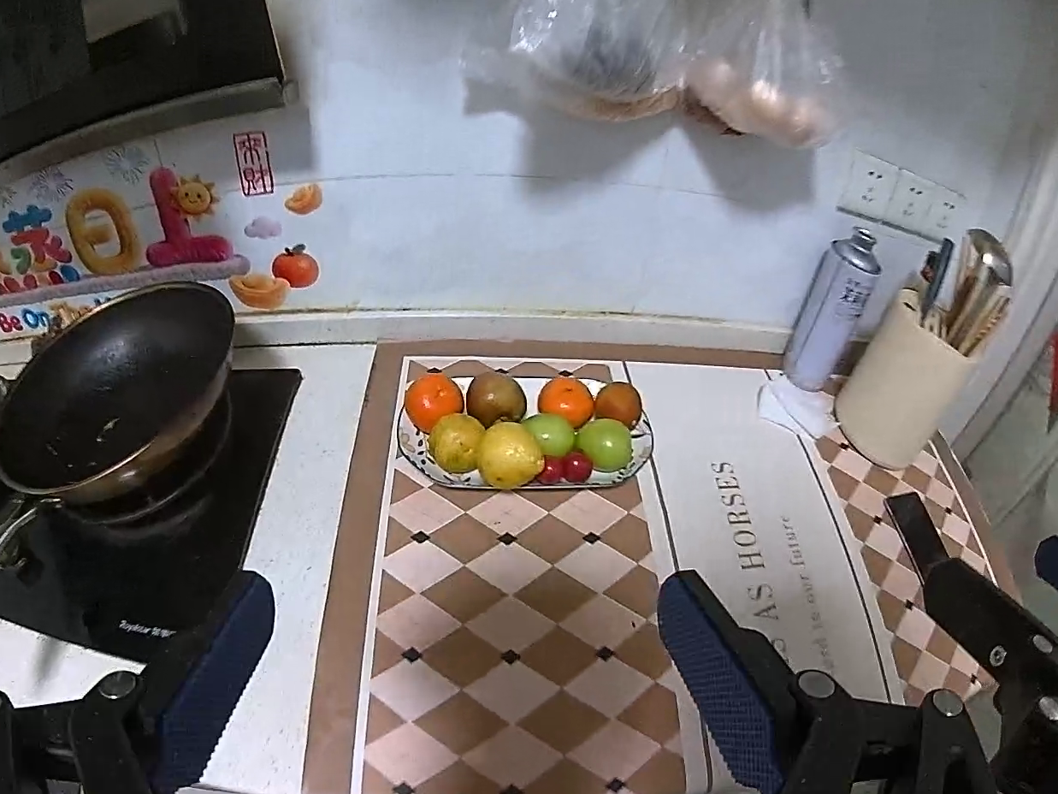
<question>In this image, which is closer: the dark pan or the checkered mat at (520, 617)? Format: JSON</question>
<answer>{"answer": "checkered mat"}</answer>
<question>I'd like to know the width of the large yellow fruit. Use inches. Format: JSON</question>
<answer>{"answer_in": 2.3}</answer>
<question>Not the pixel distance, the real one: how far is the bench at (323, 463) from the checkered mat (inches)? Format: JSON</question>
<answer>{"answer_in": 10.6}</answer>
<question>Which would the camera see as farther away: the oval plate or the large yellow fruit? Format: JSON</question>
<answer>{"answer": "oval plate"}</answer>
